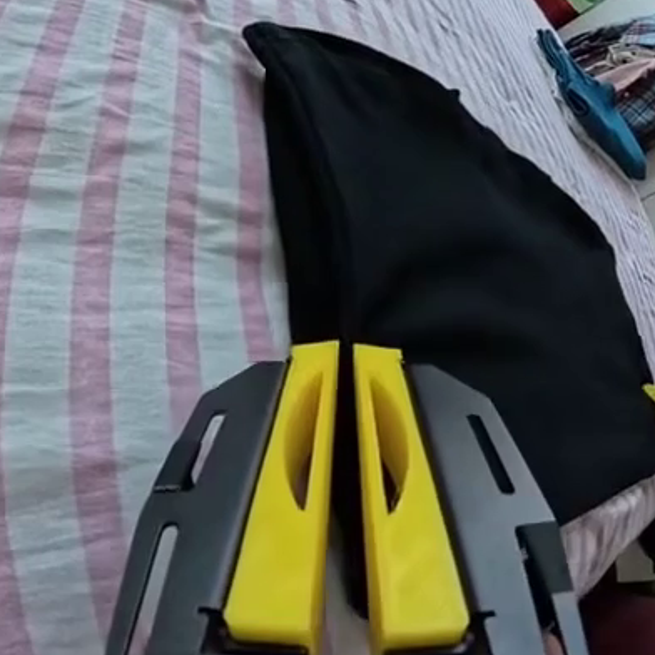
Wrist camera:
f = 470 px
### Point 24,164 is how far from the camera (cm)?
Its depth is about 19.5 centimeters.

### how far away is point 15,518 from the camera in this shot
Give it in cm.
Roughly 14.5 centimeters from the viewpoint.

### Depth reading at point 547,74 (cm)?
Estimated at 105.5 centimeters.

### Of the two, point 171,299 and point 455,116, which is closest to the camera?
It looks like point 171,299 is nearer.

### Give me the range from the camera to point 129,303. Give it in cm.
I'd say 21.2 centimeters.

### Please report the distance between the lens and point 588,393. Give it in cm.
Depth: 48.7 centimeters.

